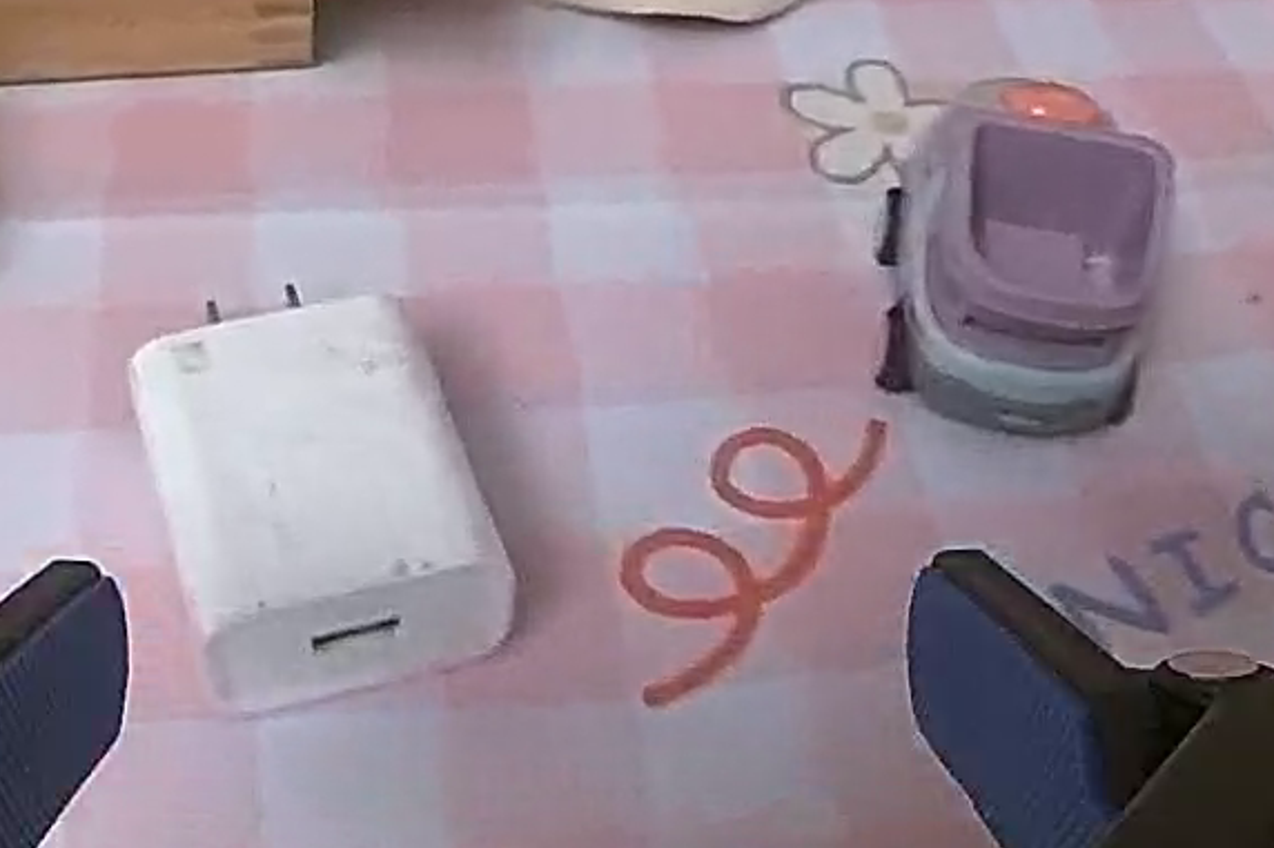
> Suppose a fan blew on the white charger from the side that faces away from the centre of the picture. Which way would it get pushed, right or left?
right
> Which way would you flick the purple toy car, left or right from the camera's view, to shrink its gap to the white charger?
left
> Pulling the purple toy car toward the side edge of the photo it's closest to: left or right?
right
